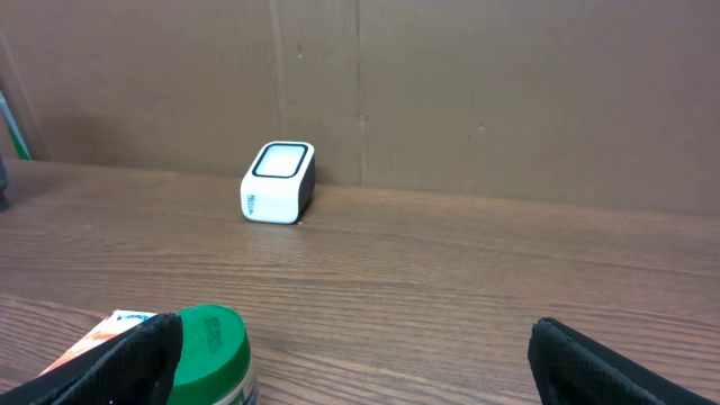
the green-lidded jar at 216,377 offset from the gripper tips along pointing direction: 7.6 centimetres
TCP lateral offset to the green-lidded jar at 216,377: 8.1 centimetres left
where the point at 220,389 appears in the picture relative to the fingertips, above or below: below
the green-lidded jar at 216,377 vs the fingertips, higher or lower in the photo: lower
